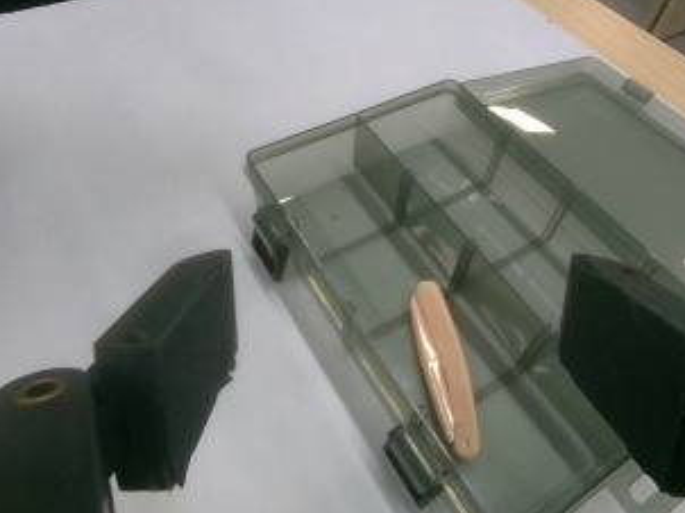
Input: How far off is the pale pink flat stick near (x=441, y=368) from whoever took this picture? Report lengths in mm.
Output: 213 millimeters
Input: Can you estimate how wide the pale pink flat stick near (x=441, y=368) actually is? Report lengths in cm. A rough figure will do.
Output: 2 centimeters
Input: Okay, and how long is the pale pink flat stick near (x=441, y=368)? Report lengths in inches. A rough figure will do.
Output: 3 inches
